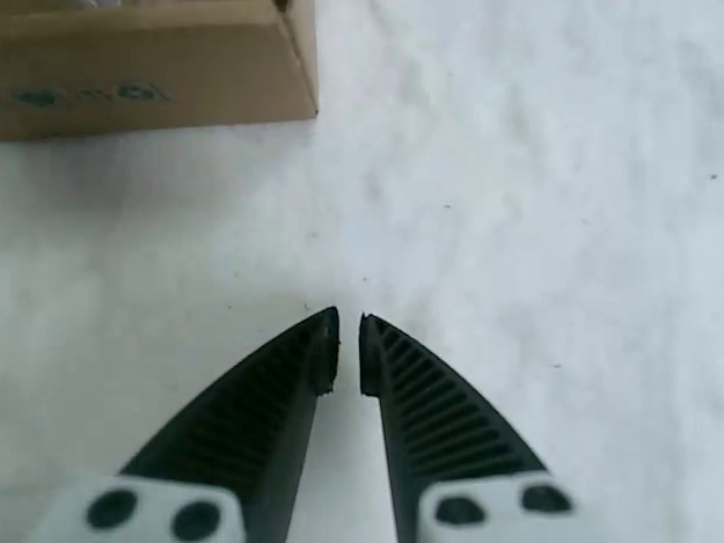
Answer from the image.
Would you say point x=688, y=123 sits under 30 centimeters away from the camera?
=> yes
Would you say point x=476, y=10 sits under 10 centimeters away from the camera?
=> no
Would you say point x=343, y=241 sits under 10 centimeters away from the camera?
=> no
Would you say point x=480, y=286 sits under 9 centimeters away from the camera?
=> no
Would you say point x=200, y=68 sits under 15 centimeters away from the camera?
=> yes
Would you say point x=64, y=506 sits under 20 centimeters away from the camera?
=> yes
